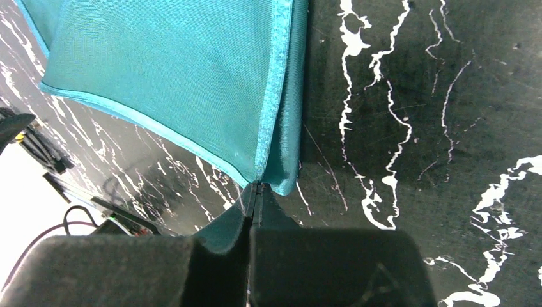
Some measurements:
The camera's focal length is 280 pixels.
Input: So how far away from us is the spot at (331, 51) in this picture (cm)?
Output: 11.2 centimetres
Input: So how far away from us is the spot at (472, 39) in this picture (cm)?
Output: 8.6 centimetres
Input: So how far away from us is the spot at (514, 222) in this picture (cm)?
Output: 11.7 centimetres
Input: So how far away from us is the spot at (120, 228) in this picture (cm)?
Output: 47.2 centimetres
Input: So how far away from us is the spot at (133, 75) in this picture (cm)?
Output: 18.5 centimetres
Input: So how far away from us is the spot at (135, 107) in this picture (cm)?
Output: 20.3 centimetres
